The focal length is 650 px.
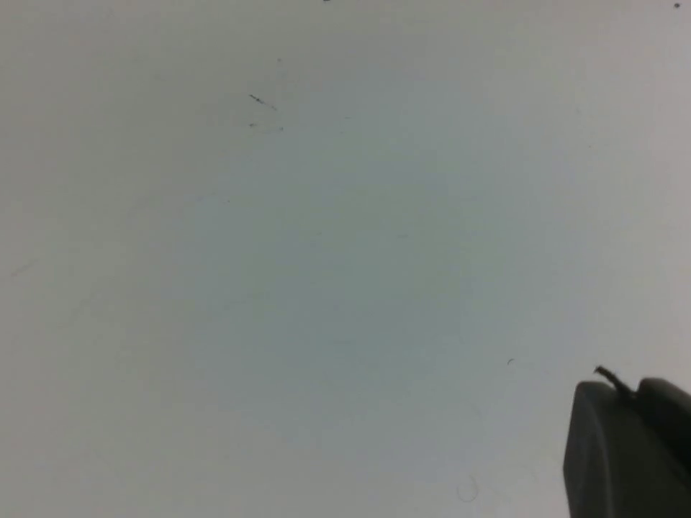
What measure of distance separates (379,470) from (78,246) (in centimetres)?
18.3

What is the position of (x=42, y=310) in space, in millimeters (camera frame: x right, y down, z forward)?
(-147, 25, 322)

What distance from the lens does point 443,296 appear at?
0.320m

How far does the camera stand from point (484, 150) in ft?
1.071

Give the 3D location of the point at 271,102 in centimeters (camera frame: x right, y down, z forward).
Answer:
(-3.7, -7.9, 33.0)

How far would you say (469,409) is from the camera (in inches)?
12.43

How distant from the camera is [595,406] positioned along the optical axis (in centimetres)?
10.0

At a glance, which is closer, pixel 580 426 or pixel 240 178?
pixel 580 426

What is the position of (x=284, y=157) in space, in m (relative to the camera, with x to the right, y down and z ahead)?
(-0.030, -0.051, 0.327)

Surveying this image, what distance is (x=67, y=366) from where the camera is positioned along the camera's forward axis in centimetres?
32.0

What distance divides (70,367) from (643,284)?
283mm

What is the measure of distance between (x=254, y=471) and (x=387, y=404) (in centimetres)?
7.1

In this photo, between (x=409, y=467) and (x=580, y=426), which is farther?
(x=409, y=467)

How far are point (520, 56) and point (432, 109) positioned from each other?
0.053m

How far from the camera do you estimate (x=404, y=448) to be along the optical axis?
1.032 ft

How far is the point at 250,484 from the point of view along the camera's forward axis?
31.4cm

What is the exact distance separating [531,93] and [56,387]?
27.5cm

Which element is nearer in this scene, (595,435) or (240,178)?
(595,435)

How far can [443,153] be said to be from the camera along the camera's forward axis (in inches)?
12.86

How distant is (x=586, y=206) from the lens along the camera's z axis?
0.324m
